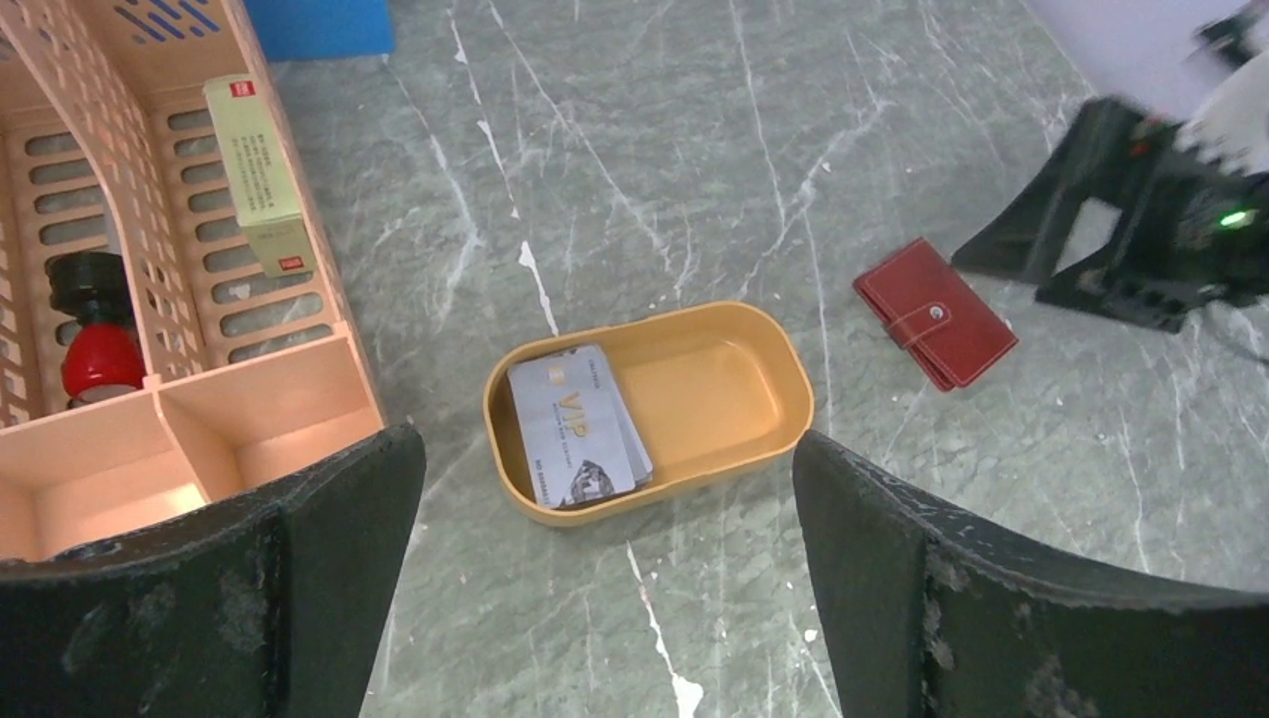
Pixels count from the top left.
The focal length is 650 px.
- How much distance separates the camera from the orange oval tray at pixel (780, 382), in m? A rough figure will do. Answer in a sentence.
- The camera is separated from the orange oval tray at pixel (780, 382) by 0.41 metres.
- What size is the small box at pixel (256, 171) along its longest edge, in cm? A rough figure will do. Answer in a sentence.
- Based on the photo, the length of the small box at pixel (256, 171) is estimated at 12 centimetres.
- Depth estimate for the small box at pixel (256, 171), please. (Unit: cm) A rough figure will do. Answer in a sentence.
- The estimated depth of the small box at pixel (256, 171) from the camera is 37 centimetres.
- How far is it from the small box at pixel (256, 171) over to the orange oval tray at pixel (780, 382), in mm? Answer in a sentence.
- From the small box at pixel (256, 171) to the orange oval tray at pixel (780, 382) it is 335 millimetres.
